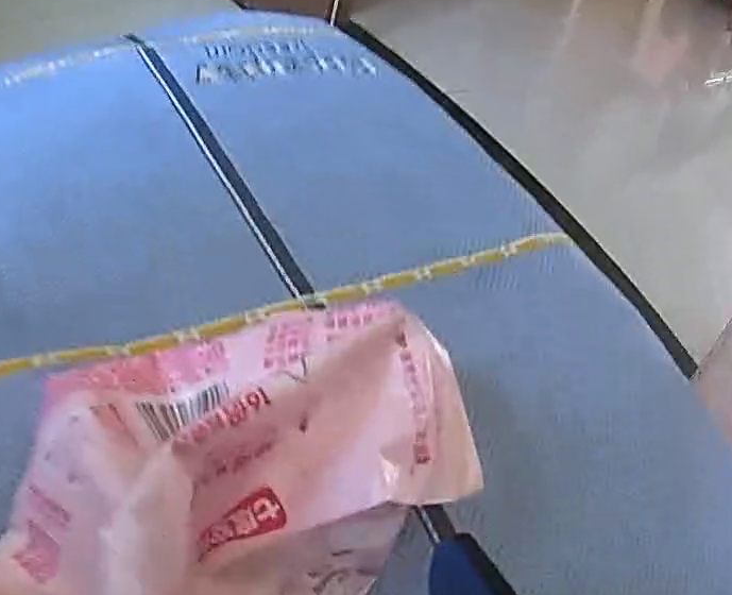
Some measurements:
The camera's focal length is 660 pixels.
Guess how far the surface at (705, 472) is from the lens. (in mm) Tell me briefly. Around 197 mm.
checking depth order, the surface at (568, 67) or the surface at (661, 465) nearer the camera? Answer in a sentence. The surface at (661, 465) is closest.
From the camera, how far is the surface at (666, 40) (mm)? Answer in a sentence. Its depth is about 2432 mm.
The surface at (427, 356) — depth (mm)? Answer in a sentence. The camera is 126 mm from the surface at (427, 356).
Looking at this photo, is the surface at (684, 528) farther from the camera than the surface at (306, 530)? Yes or no? yes
Distance of the surface at (306, 530) relative to the surface at (666, 40) (mm)? Tell me briefly. Roughly 2917 mm.
Based on this photo, what's the distance between the surface at (661, 465) and the surface at (684, 528) (mm)? Answer in a sentence. They're about 22 mm apart.
